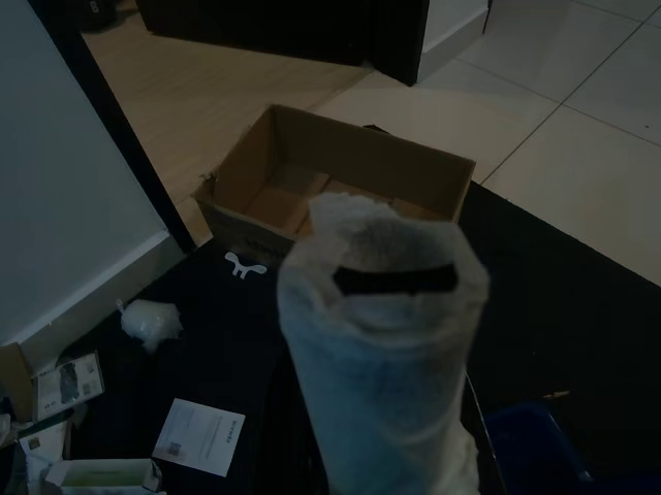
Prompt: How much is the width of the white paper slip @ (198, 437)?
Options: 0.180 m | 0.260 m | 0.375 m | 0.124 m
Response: 0.124 m

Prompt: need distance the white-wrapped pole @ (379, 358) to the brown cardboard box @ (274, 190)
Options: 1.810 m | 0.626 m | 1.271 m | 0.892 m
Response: 0.892 m

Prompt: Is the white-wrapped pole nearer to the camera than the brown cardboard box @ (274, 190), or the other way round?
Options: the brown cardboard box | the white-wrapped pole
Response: the white-wrapped pole

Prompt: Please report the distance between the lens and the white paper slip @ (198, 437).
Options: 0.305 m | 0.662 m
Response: 0.662 m

